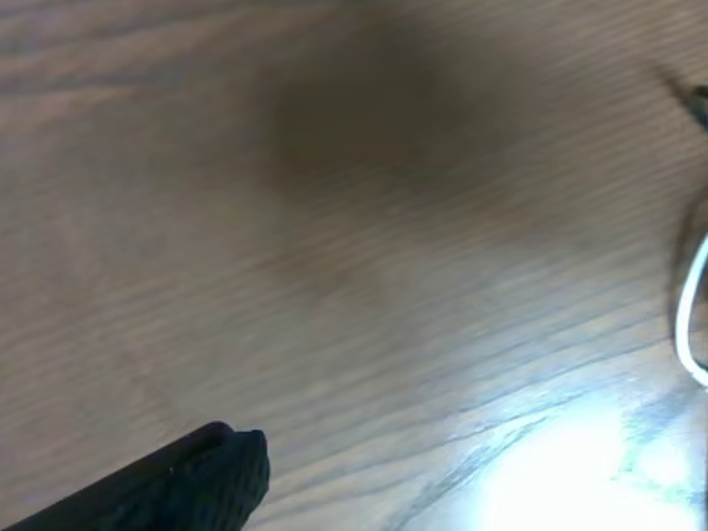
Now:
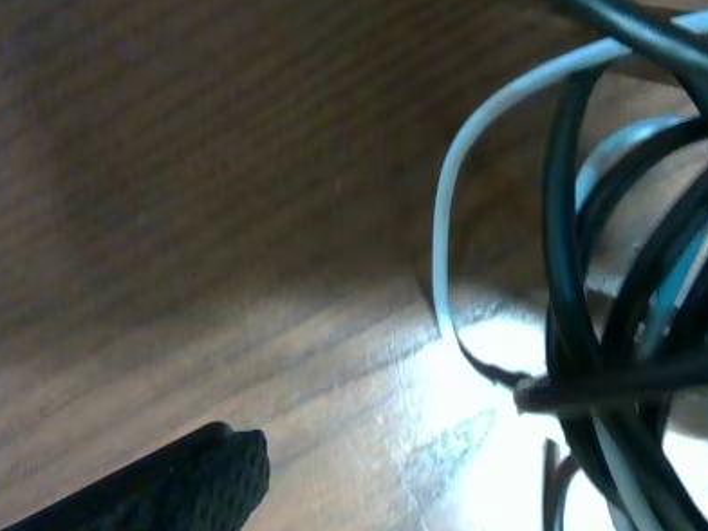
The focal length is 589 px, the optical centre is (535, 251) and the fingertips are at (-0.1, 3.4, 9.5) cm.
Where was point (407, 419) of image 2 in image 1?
[643, 385]
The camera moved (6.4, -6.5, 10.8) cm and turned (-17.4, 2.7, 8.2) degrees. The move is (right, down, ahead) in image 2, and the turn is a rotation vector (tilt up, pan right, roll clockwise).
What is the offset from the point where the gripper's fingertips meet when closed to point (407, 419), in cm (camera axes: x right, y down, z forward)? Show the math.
Match in image 1: (643, 385)
Lens distortion: small
Corrected for the turn = (643, 385) rotated by (17.4, -2.7, -8.2) degrees = (618, 190)
Disparity in y = 190 - 419 = -229 px
Pixels from centre = 190 - 251 = -61 px
Depth = (focal length * move down - pixels from centre * move ahead) / disparity = (589 * (-6.5) - (-61) * 10.8) / (-229) = (-3828.5 - (-658.8)) / (-229) = -3169.7 / (-229) = 13.8 cm
Right of the camera = (x - centre x) * depth / focal length = (407 - 535) * 13.8 / 589 = -3.0 cm
Down from the camera = (y - centre y) * depth / focal length = (419 - 251) * 13.8 / 589 = 3.9 cm
Offset = (right, down, depth) - fingertips = (-3.0, 3.9, 13.8) - (-0.1, 3.4, 9.5) = (-2.9, 0.5, 4.3) cm
If I closed now, would that point be between the fingertips? no
